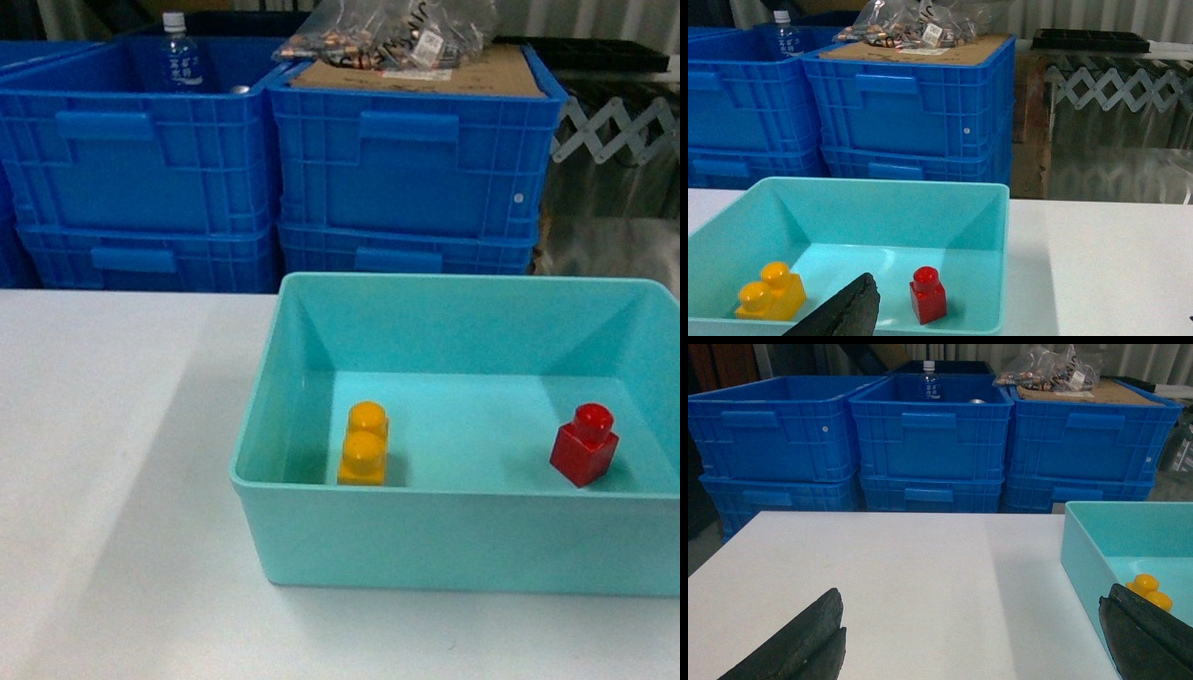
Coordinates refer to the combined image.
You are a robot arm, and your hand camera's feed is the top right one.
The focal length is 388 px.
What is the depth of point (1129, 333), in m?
0.412
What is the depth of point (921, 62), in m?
0.700
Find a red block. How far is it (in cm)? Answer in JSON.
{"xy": [928, 297], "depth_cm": 39.2}
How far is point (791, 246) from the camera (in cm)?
52.2
